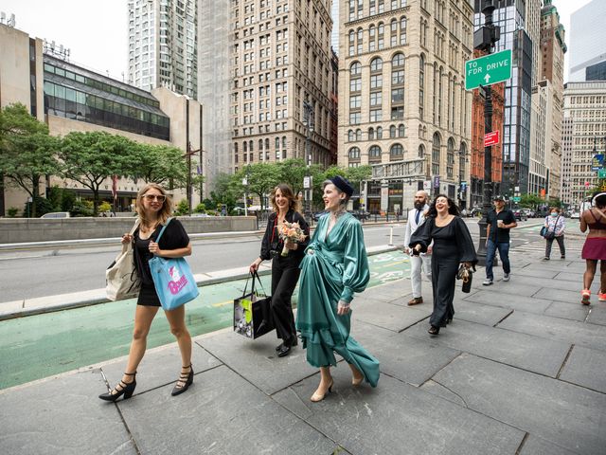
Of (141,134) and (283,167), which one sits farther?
(141,134)

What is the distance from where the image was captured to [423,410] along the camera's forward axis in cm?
270

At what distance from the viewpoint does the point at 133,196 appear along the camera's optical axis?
180 ft

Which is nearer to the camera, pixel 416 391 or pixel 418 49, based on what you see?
pixel 416 391

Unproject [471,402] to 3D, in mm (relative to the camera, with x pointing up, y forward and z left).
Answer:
(-1491, 2838, -1434)

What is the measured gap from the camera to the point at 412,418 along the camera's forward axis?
260 centimetres

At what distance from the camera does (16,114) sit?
89.9 ft

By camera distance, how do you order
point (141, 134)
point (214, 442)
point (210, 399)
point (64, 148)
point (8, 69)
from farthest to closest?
point (141, 134), point (8, 69), point (64, 148), point (210, 399), point (214, 442)

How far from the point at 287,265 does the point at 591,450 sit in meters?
2.87

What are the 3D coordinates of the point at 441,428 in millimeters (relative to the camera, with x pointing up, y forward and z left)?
(-1496, 2473, -1031)

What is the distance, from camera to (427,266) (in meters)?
5.82

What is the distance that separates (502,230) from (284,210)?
246 inches

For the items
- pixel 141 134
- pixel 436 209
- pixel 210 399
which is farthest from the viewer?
pixel 141 134

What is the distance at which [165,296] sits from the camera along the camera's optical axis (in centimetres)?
277

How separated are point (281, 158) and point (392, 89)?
1083 inches

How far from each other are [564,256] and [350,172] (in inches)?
1506

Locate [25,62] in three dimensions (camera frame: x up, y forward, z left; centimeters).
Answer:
(1862, 3747, 3131)

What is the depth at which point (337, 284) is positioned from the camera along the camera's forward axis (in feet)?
9.23

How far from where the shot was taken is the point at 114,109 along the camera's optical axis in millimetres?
53094

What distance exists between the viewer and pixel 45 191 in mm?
38906

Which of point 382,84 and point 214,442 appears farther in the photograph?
point 382,84

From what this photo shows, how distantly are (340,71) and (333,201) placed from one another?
7352cm

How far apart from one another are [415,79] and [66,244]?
63.1m
